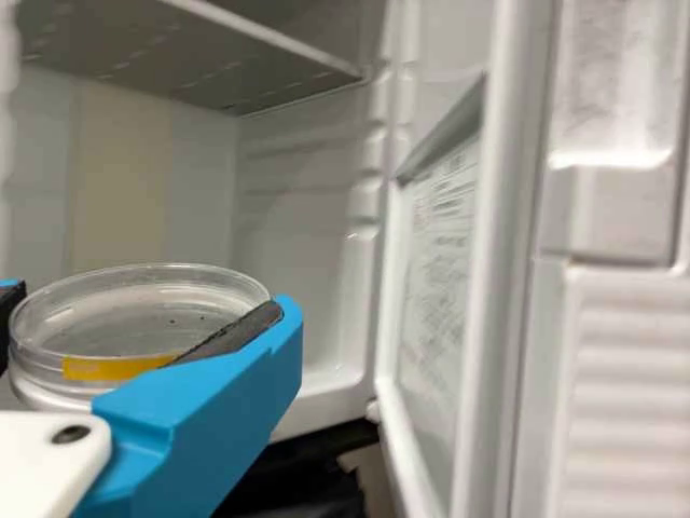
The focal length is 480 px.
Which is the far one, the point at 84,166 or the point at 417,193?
The point at 84,166.
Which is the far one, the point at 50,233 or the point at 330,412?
The point at 50,233.
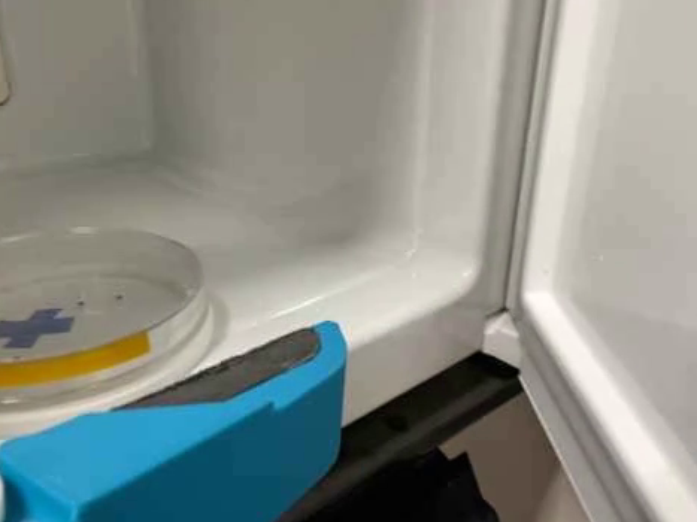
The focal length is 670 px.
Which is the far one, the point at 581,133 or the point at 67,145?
The point at 67,145.
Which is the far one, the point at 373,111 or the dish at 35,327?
The point at 373,111.
